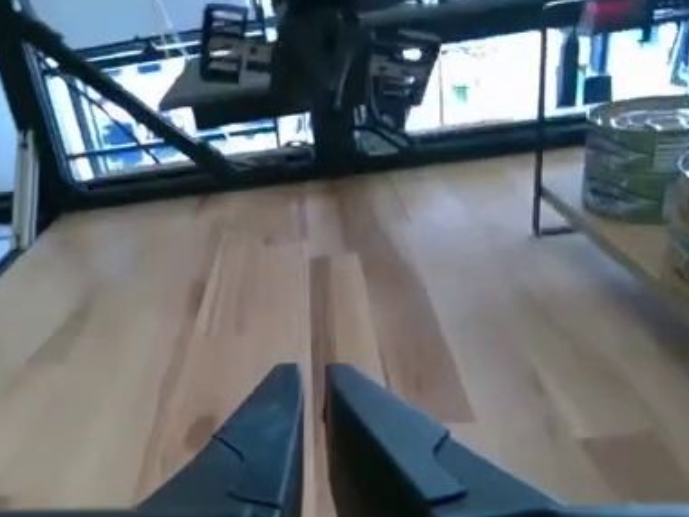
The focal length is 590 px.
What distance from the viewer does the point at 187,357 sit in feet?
1.307

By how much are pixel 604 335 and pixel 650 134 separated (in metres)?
0.130

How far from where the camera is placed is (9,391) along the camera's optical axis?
375 mm

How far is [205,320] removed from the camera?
44.3cm

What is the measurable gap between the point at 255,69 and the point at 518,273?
0.255 meters

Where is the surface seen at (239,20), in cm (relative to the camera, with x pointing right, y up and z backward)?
(-7.9, 17.6, -43.7)

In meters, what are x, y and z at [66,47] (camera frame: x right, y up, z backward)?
(-0.316, 0.239, -0.638)

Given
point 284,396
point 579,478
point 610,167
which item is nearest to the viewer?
point 284,396

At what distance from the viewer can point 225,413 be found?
344 mm

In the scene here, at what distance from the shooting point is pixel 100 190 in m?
0.723

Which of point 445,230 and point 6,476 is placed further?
point 445,230

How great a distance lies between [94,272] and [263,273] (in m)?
0.175

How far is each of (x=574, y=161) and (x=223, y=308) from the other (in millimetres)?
441

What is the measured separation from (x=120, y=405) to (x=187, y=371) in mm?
49

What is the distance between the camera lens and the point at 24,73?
639 millimetres

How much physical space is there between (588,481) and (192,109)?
0.829 m

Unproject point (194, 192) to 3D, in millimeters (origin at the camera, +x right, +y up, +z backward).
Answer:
(-191, 84, -731)

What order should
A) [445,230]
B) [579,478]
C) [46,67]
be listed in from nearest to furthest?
[579,478] < [445,230] < [46,67]

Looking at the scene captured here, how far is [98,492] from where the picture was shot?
0.951 feet

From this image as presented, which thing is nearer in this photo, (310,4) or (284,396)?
(284,396)

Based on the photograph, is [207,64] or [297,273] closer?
[207,64]

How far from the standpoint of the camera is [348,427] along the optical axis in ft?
0.275

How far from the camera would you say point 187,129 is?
2.318 feet
